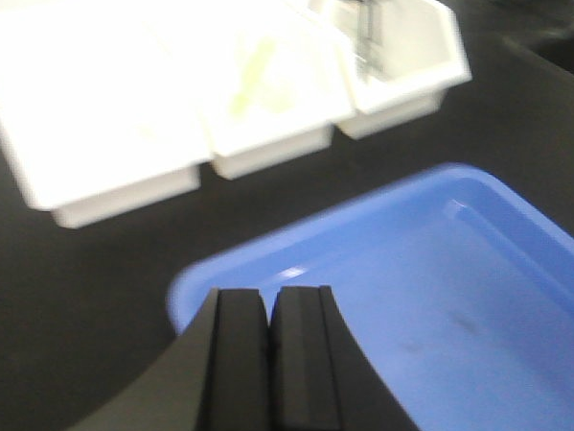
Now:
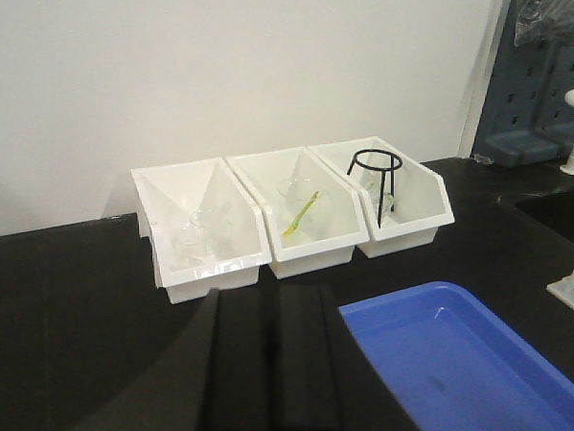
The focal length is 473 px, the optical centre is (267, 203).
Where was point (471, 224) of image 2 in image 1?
[481, 77]
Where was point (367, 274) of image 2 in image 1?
[349, 161]
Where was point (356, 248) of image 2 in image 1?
[335, 127]
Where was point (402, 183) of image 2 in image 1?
[390, 23]
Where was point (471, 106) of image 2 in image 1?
out of view
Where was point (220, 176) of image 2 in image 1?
[122, 27]
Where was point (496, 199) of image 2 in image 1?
[507, 42]
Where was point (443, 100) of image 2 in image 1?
out of view
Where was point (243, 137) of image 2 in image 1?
out of view
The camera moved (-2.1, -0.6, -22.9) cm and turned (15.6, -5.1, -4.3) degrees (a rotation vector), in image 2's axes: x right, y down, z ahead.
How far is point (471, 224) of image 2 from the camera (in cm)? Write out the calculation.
Match in image 1: (481, 77)
Lens distortion: small
With the camera's turn undone = (481, 77) rotated by (-15.6, 5.1, 4.3) degrees = (531, 224)
Parallax in x = 531 − 471 = 60 px
Pixels from centre = 531 − 267 = 264 px
Depth = (focal length × move right − pixels from centre × move ahead) / parallax = (473 × (-2.1) − 264 × (-22.9)) / 60 = (-993.3 − (-6045.6)) / 60 = 5052.3 / 60 = 84.2 cm
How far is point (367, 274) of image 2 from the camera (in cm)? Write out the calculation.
Match in image 1: (349, 161)
Lens distortion: small
With the camera's turn undone = (349, 161) rotated by (-15.6, 5.1, 4.3) degrees = (393, 300)
Parallax in x = 393 − 367 = 26 px
Pixels from centre = 393 − 267 = 126 px
Depth = (focal length × move right − pixels from centre × move ahead) / parallax = (473 × (-2.1) − 126 × (-22.9)) / 26 = (-993.3 − (-2885.4)) / 26 = 1892.1 / 26 = 72.8 cm
